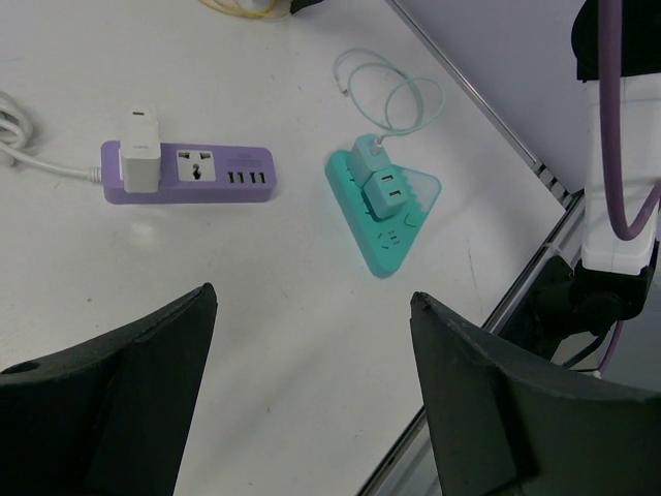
**If a scanner bar swept this photo starting at its right side, which would it pass over later, the teal charger or the purple power strip at column 191, row 172?**
the purple power strip

**Which side edge of the image does the purple power strip at column 191, row 172 fail to be nearer to than the teal charger, left or right?**
right

**In the picture, is moving to the white adapter from the centre a move away from or towards the left edge?**
towards

**Always grabbing the rightmost remaining item in view, which of the teal triangular strip at column 388, row 253 or the white adapter gets picked second?**
the white adapter

**Sorting by position in the frame with the highest in the image listed first, which of the teal charger or the teal triangular strip at column 388, row 253 comes first?**
the teal charger

**If the screen darkens row by row starting at the top, which of the purple power strip at column 191, row 172 or the teal triangular strip at column 388, row 253 goes dark first?**
the purple power strip

